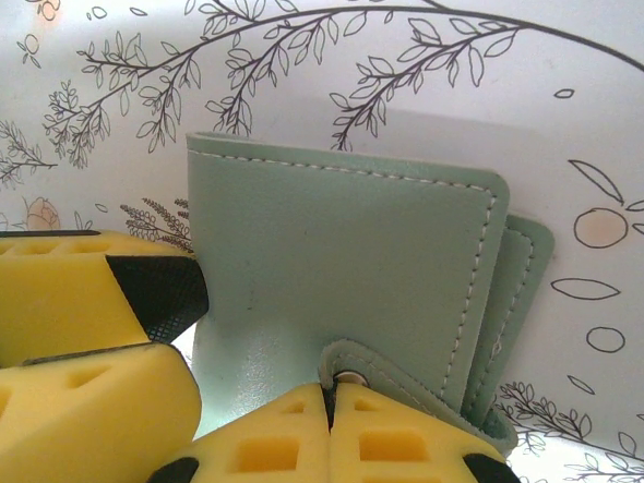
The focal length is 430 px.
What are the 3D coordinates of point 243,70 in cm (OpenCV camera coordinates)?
(-1.9, -4.1, 10.1)

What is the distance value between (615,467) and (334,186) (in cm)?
8.4

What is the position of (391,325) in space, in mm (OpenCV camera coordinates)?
(15, 18, 91)

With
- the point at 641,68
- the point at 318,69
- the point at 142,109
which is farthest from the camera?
the point at 142,109

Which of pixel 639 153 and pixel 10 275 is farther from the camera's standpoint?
pixel 10 275

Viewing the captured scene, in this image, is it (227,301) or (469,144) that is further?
(227,301)

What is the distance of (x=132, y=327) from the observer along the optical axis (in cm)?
10.8

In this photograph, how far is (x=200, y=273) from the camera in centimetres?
10.8

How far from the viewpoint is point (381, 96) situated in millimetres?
89

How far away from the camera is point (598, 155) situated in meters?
0.076

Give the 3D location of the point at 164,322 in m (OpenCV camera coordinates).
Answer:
(-0.041, 0.021, 0.110)

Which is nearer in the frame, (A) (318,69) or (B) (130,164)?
(A) (318,69)

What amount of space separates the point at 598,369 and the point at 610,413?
1.0 cm

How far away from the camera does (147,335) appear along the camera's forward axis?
0.110m

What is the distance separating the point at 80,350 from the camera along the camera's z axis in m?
0.106

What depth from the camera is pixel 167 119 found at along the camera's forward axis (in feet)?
0.375

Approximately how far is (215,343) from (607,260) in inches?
3.59

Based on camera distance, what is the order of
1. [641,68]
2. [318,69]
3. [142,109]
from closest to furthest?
[641,68], [318,69], [142,109]

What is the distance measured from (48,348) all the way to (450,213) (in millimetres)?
100

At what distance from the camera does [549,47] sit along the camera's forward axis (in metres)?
0.075

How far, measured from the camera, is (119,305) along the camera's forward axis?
10.6 cm
